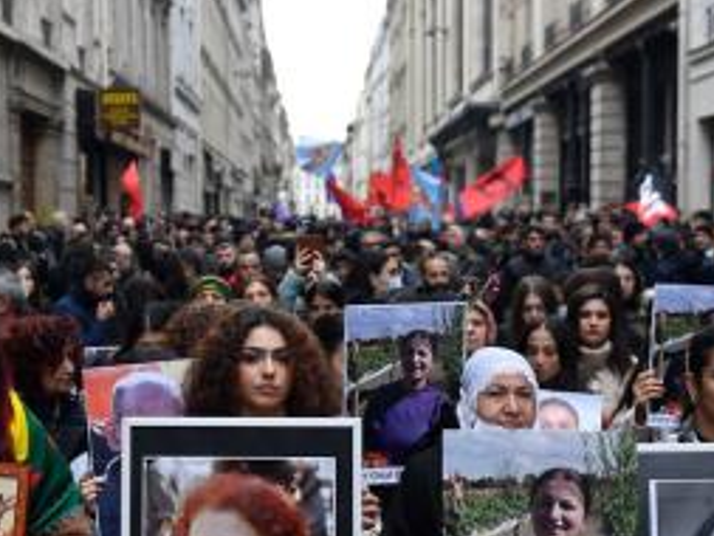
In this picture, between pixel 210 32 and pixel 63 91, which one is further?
pixel 210 32

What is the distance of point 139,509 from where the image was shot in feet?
12.6

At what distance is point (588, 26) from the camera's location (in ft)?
116

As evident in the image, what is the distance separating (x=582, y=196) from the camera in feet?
124

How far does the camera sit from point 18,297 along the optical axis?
9.09m

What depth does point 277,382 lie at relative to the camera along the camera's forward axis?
433 centimetres

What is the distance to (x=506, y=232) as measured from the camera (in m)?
21.4

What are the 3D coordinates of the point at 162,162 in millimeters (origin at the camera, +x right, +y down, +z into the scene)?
(-6060, -3287, 50693)

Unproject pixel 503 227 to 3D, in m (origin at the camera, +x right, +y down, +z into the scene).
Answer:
(2.10, -0.58, 23.44)

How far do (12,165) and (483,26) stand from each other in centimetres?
3480

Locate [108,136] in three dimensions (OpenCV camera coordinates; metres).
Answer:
(-5.10, -2.69, 33.46)

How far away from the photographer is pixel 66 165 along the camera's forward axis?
3021 centimetres

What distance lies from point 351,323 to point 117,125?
85.1 feet

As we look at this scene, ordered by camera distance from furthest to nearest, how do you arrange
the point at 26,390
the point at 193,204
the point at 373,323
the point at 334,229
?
the point at 193,204, the point at 334,229, the point at 373,323, the point at 26,390

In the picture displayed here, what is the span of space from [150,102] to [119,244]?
3071cm

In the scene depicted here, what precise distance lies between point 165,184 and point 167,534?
4892 centimetres

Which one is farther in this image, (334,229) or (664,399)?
(334,229)

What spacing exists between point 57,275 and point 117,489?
28.0 feet

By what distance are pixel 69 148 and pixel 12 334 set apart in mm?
25396

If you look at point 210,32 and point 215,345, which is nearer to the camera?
point 215,345

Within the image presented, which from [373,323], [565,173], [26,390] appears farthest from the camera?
[565,173]

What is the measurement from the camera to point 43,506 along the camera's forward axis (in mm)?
4202

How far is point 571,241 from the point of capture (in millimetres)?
18954
